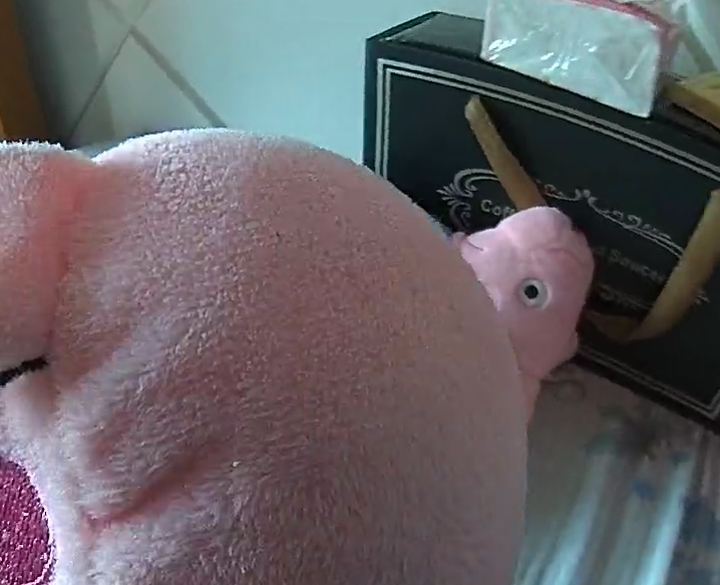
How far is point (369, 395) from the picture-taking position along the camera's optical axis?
0.06 metres

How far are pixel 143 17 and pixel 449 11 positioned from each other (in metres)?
0.33

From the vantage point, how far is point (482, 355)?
73 millimetres

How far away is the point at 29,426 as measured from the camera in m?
0.06

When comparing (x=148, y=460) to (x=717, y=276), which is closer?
(x=148, y=460)

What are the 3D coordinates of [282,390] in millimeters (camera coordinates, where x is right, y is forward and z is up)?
(-8, 60, -10)

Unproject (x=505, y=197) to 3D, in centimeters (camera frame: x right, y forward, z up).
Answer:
(8.5, 35.9, 5.9)

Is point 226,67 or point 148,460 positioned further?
point 226,67

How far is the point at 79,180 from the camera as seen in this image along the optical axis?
6.8 cm

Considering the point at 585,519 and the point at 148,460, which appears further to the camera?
the point at 585,519

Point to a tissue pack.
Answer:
(573,33)

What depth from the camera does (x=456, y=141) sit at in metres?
0.35

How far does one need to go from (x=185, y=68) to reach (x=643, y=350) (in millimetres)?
501

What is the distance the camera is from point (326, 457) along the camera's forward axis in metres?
0.06

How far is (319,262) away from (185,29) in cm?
59.3

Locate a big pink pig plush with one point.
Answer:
(201, 432)

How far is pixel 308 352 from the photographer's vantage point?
2.43 inches

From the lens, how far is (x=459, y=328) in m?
0.07

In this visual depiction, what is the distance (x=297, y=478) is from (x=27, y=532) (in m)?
0.03
